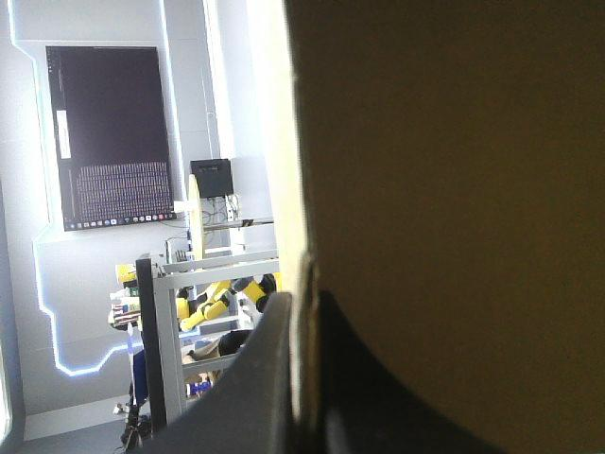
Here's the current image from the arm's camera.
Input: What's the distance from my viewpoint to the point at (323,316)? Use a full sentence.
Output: The camera sees the point at (323,316) at a depth of 10.0 cm.
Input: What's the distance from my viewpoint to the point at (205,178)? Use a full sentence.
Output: The camera sees the point at (205,178) at a depth of 457.4 cm.
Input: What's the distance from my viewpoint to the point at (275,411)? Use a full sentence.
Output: The camera sees the point at (275,411) at a depth of 6.8 cm.
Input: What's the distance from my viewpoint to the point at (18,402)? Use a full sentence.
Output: The camera sees the point at (18,402) at a depth of 427.0 cm.
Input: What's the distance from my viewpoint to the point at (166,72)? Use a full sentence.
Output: The camera sees the point at (166,72) at a depth of 454.3 cm.
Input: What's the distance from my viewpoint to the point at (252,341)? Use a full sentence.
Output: The camera sees the point at (252,341) at a depth of 9.1 cm.
